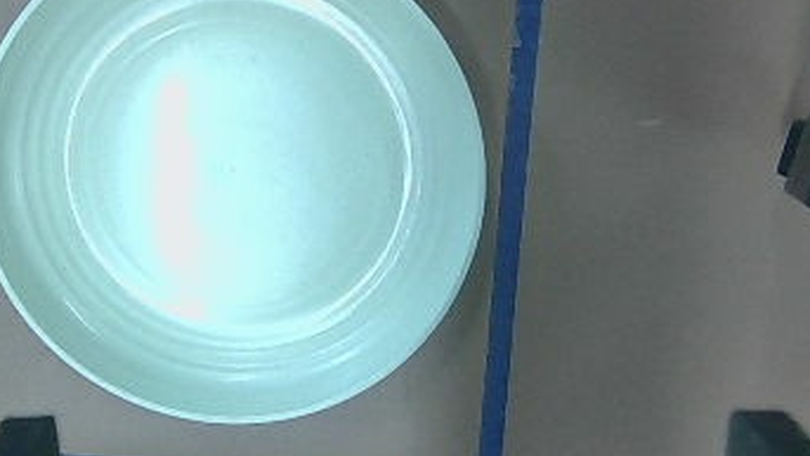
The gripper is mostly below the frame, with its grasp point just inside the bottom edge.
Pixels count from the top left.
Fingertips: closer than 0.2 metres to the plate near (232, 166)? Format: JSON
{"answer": false}
